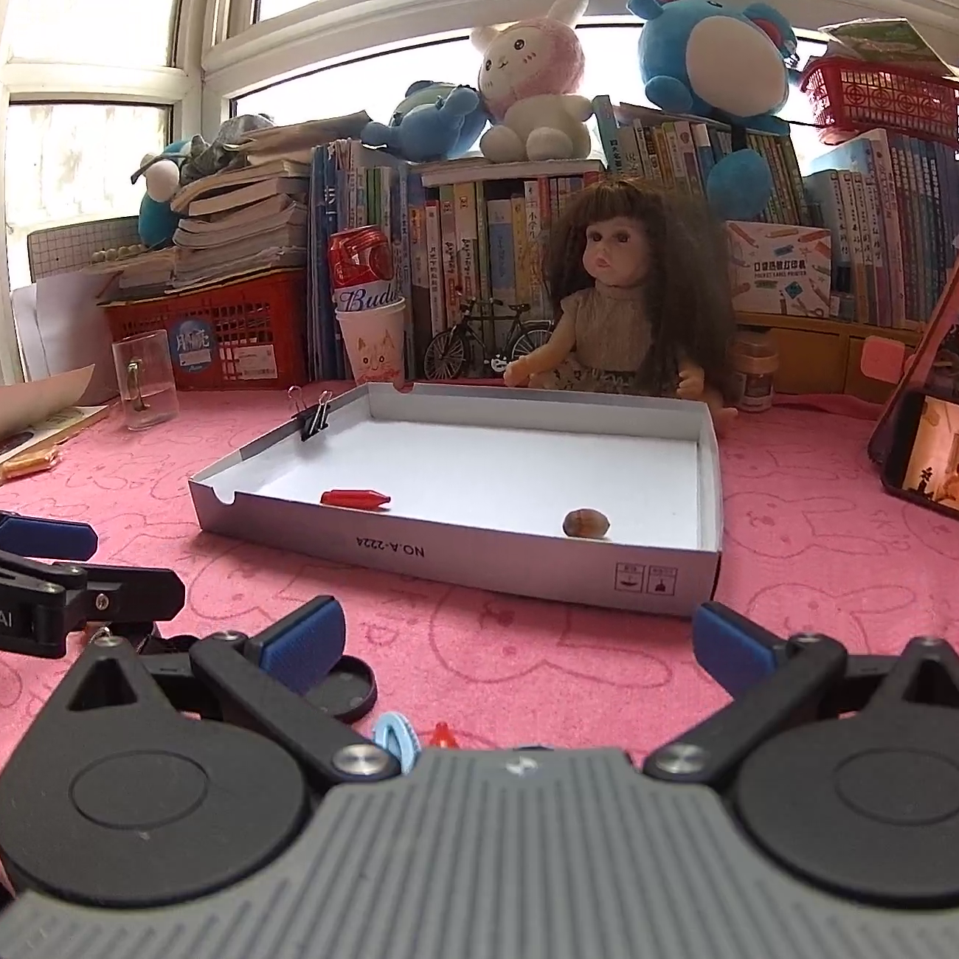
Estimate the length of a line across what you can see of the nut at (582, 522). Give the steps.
Real size ≈ 2.5 cm
Edge pixels: (563, 520), (610, 526)
Apparent size = √((610 - 563)² + (526 - 520)²) = 47 px
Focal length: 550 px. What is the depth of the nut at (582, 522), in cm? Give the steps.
Distance = focal length × real size / apparent size = 550 × 2.5 / 47 = 29.3 cm
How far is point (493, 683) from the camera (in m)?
0.204
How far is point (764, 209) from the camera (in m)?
0.513
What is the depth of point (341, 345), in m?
0.635
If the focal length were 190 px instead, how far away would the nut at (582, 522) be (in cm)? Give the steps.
Distance = focal length × real size / apparent size = 190 × 2.5 / 47 = 10.1 cm
